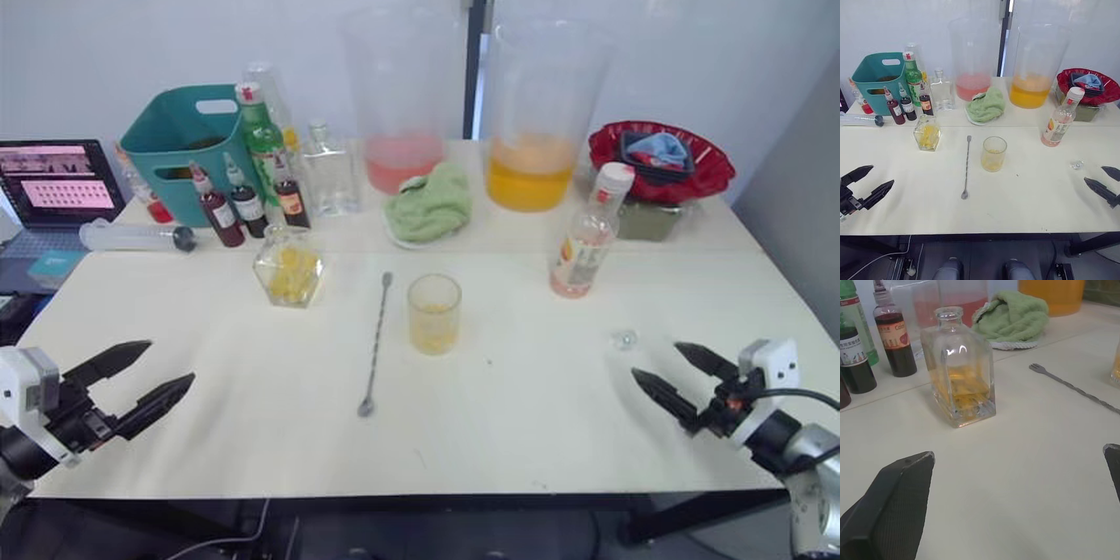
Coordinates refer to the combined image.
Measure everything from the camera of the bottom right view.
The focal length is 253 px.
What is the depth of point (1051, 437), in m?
0.261
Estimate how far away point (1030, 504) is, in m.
0.195
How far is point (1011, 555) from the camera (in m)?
0.163
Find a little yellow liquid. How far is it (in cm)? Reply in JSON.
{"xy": [961, 389], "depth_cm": 26.5}
